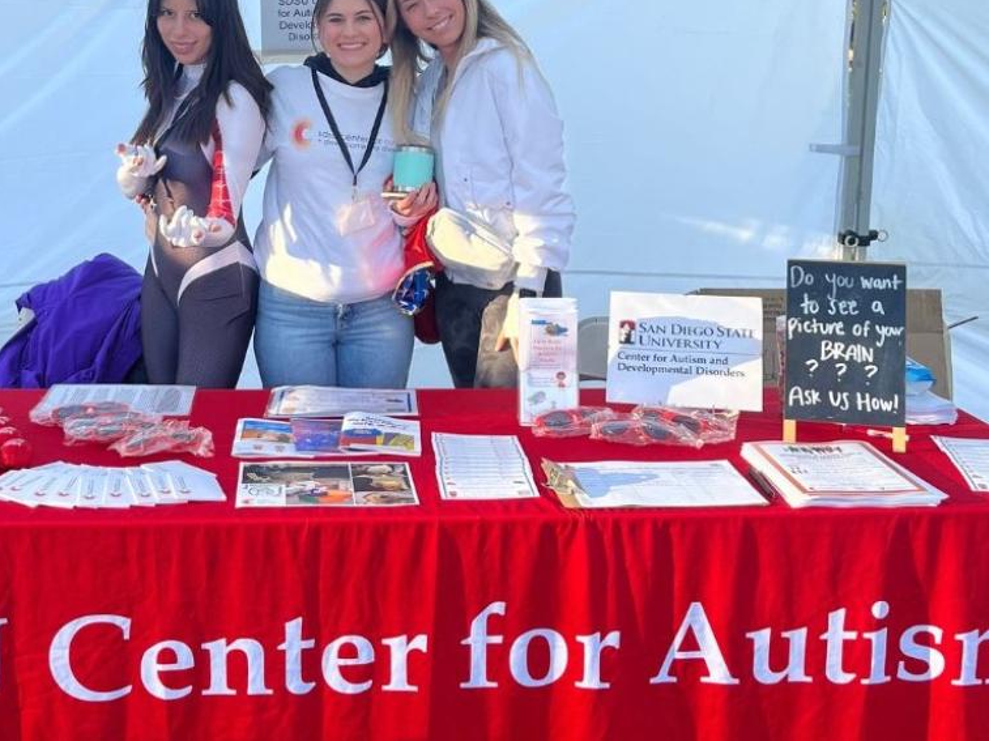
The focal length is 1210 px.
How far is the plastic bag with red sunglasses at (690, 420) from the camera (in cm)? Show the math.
Endpoints: (632, 413), (738, 420)
True size ≈ 17.4 cm
Size in pixels = √((738 - 632)² + (420 - 413)²) = 106 px
Depth = focal length × true size / size in pixels = 1210 × 17.4 / 106 = 198.6 cm
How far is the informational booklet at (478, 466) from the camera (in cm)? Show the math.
Endpoints: (435, 468), (531, 468)
True size ≈ 14.0 cm
Size in pixels = 531 - 435 = 96 px
Depth = focal length × true size / size in pixels = 1210 × 14.0 / 96 = 176.5 cm
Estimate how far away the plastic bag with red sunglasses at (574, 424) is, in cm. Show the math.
Endpoints: (531, 425), (617, 418)
True size ≈ 14.0 cm
Size in pixels = √((617 - 531)² + (425 - 418)²) = 86 px
Depth = focal length × true size / size in pixels = 1210 × 14.0 / 86 = 197.0 cm
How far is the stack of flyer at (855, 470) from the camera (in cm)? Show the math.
Endpoints: (741, 448), (946, 498)
True size ≈ 29.6 cm
Size in pixels = √((946 - 741)² + (498 - 448)²) = 211 px
Depth = focal length × true size / size in pixels = 1210 × 29.6 / 211 = 169.7 cm
